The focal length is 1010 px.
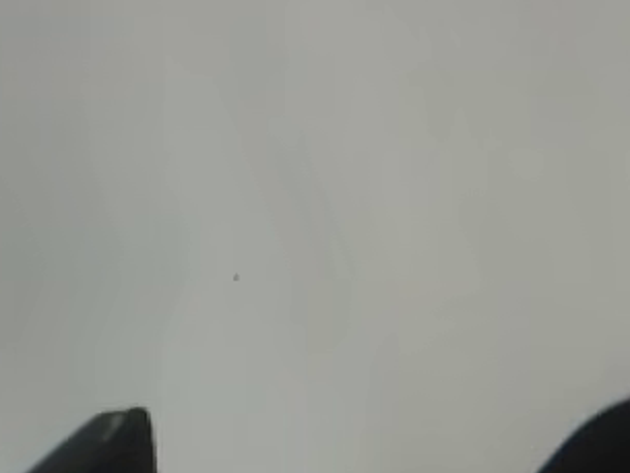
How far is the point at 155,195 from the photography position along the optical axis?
0.969ft

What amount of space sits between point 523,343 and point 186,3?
0.456 feet

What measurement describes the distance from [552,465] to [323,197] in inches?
4.08

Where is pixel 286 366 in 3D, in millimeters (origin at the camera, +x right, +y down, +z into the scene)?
(-8, 37, 295)

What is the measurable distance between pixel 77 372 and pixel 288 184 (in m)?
0.079

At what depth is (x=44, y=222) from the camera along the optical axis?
11.62 inches

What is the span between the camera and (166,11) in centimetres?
29.6

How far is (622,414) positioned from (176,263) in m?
0.138

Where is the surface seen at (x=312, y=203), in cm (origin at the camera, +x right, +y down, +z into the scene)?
(-0.1, -1.0, 29.5)

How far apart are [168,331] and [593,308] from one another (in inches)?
4.88

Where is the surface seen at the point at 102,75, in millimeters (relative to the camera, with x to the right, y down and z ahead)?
(-60, -46, 296)

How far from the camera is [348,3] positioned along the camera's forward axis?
11.65 inches

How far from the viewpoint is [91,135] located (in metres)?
0.295

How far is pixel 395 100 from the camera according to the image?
11.63 inches

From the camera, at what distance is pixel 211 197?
0.295 m

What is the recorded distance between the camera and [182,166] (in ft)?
0.969

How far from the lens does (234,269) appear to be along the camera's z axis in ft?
0.969

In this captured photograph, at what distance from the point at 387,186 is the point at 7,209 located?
0.107m
